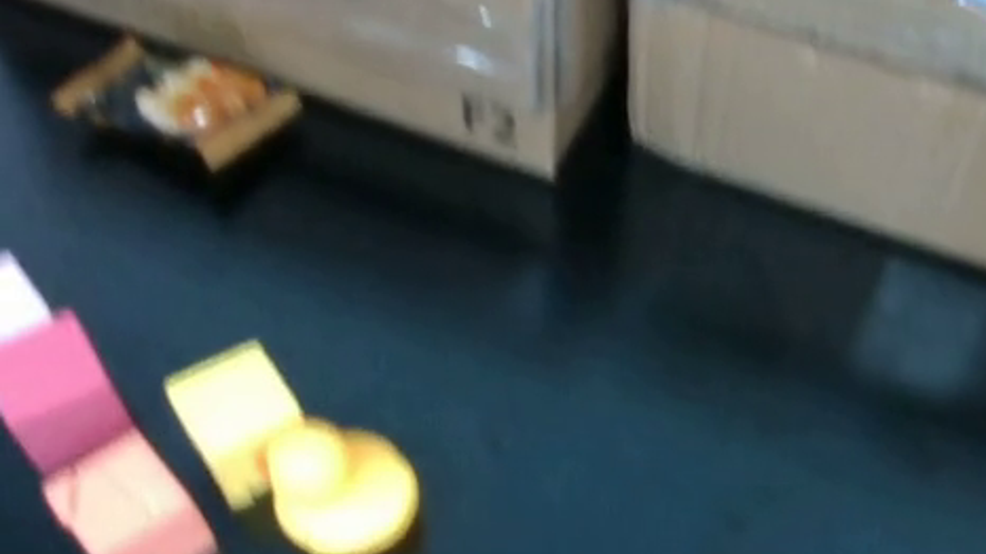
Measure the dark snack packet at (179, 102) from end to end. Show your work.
True size ~ 8.6 cm
Opposite edges: (88, 68), (270, 137)
Size in pixels = sqrt((270 - 88)**2 + (137 - 68)**2) = 195 px
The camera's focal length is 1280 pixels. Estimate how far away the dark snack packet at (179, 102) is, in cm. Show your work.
Distance = focal length * true size / size in pixels = 1280 * 8.6 / 195 = 56.5 cm
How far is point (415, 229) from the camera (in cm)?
54.3
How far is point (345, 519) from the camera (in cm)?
45.5
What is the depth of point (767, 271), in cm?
55.2
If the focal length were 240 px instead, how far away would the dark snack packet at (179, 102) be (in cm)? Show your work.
Distance = focal length * true size / size in pixels = 240 * 8.6 / 195 = 10.6 cm
